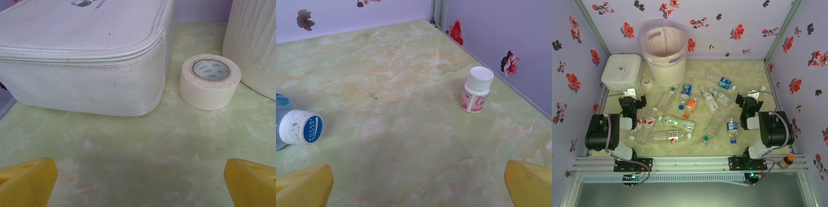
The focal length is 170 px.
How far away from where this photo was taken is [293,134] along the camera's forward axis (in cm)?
14.4

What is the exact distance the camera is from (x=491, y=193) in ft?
0.488

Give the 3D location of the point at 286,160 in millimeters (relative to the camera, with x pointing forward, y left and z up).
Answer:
(170, 127, -56)

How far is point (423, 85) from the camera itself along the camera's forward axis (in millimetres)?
250

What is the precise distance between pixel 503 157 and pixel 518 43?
214 mm

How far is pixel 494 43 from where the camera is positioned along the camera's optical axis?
0.335m

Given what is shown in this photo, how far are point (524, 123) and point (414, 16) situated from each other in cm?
37.7

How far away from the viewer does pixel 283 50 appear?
0.320 meters

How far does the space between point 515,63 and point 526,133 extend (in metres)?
0.163

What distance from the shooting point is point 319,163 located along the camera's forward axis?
0.168m

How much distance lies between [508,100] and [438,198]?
0.522 ft

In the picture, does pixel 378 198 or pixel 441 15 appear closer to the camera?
pixel 378 198

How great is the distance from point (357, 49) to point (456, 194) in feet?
0.948

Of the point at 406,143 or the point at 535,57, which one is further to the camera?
the point at 535,57

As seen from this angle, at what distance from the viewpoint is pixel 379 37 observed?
1.172 feet

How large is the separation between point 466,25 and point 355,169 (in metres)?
0.380

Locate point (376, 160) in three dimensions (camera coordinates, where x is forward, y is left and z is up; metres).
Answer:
(0.170, 0.038, -0.056)

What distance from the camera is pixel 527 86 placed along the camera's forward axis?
292 millimetres

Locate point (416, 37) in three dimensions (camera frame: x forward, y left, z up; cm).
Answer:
(35.8, -0.5, 13.7)

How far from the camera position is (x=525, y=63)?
0.944 ft

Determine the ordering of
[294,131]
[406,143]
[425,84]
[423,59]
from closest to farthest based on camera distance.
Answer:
[294,131] → [406,143] → [425,84] → [423,59]

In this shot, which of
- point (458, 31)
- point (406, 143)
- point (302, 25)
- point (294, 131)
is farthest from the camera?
point (458, 31)

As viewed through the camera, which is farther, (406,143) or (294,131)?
(406,143)
